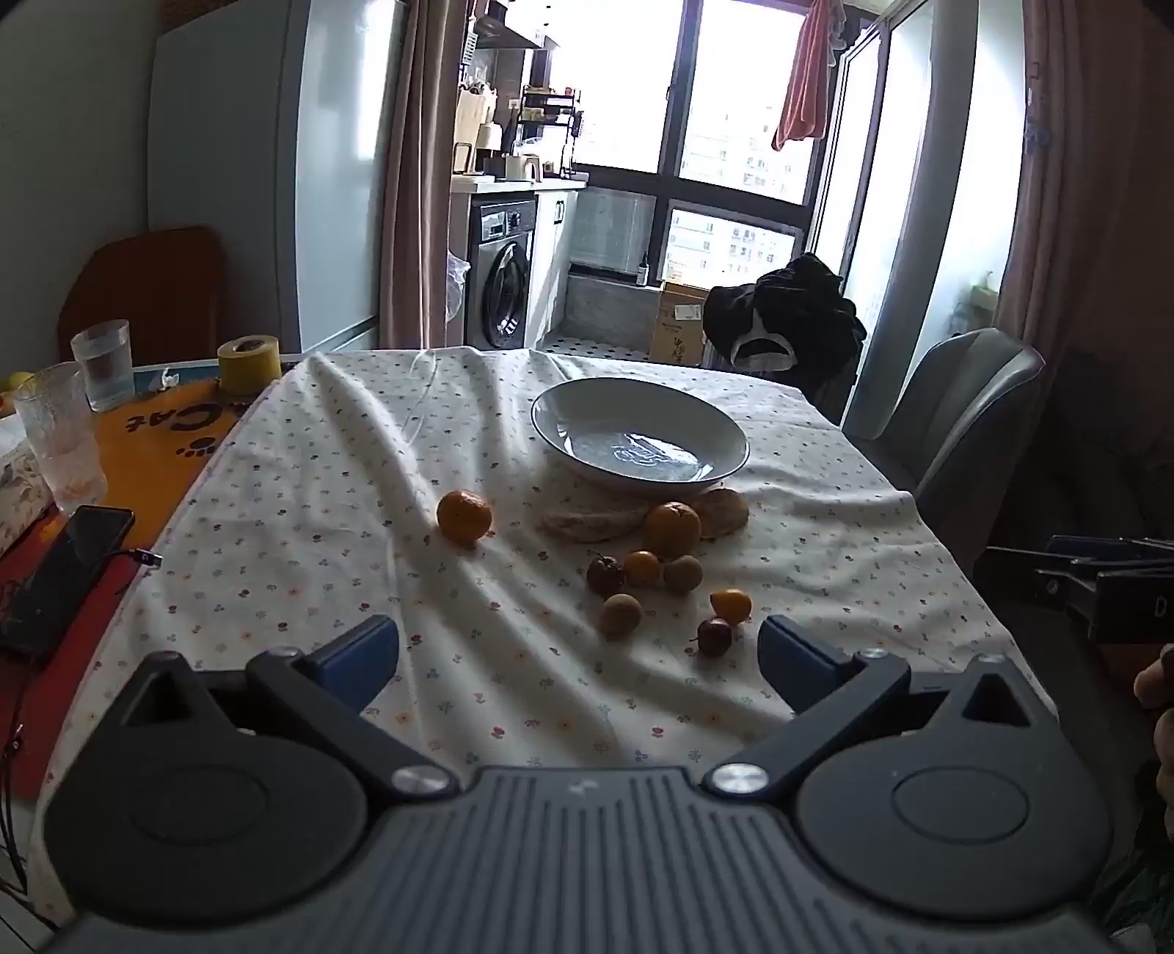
If a reach ended at the yellow tape roll instead of the orange located at (x=462, y=514), which way must the arm go to fix it, left or right?
A: left
B: right
=> B
If the orange located at (x=462, y=514) were pushed directly away from the yellow tape roll, would it move to the left or right in the image?
A: left
B: right
=> B
